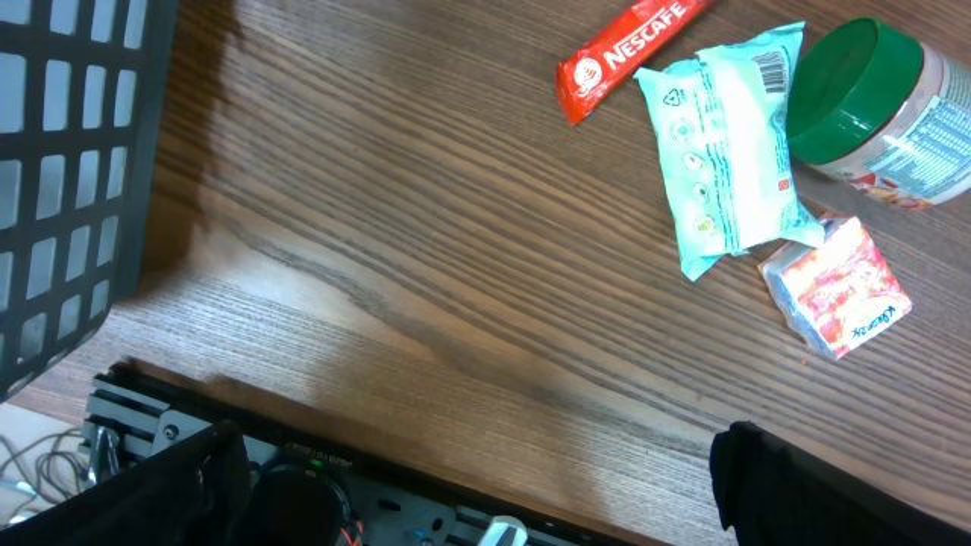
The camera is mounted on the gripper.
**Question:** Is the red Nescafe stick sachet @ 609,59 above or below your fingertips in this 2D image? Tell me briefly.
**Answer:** The red Nescafe stick sachet @ 609,59 appears above the fingertips in the 2D image.

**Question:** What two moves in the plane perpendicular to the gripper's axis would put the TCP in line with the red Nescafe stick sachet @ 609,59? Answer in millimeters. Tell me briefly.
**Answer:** The gripper should go 66 mm right and 59 mm up.

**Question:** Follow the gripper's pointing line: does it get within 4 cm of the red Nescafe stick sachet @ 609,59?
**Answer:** No.

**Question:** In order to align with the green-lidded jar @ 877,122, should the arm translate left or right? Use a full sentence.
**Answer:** In this image, the green-lidded jar @ 877,122 sits on the gripper's right.

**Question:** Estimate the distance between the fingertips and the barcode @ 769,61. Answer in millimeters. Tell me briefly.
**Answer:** The barcode @ 769,61 sits 248 mm from the gripper's fingertips.

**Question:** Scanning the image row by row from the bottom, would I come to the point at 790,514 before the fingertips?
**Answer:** Yes.

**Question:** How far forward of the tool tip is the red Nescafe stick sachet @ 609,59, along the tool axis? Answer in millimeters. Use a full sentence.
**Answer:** Along where the gripper points, the separation between its tips and the red Nescafe stick sachet @ 609,59 is 217 mm.

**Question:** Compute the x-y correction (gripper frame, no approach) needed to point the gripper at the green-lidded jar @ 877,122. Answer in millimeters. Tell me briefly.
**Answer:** Move the gripper 178 mm right and 37 mm up.

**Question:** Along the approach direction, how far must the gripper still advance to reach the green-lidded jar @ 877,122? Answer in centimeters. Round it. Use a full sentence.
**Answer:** The remaining forward travel before the fingers are even with the green-lidded jar @ 877,122 is 16 cm.

